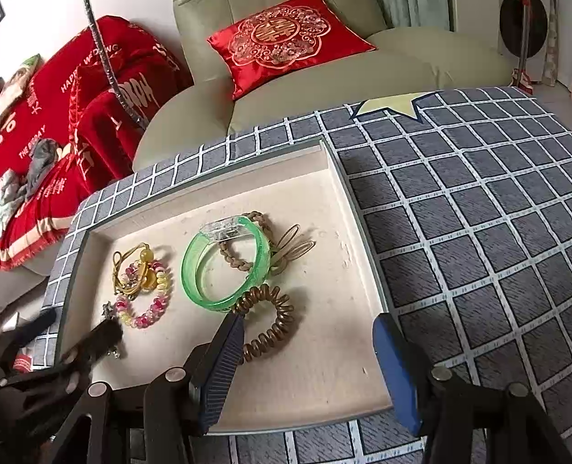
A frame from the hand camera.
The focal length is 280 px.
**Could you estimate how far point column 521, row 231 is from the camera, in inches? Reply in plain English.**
The camera sees point column 521, row 231 at a depth of 6.4 inches.

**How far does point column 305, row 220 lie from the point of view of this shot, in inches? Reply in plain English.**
Seen from the camera, point column 305, row 220 lies at a depth of 8.9 inches.

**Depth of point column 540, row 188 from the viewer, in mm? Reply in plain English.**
The range from the camera to point column 540, row 188 is 176 millimeters.

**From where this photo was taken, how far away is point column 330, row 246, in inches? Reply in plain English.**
In this image, the depth of point column 330, row 246 is roughly 8.1 inches.

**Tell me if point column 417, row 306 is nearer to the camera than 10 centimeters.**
No.

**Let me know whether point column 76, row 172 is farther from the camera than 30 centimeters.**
Yes.

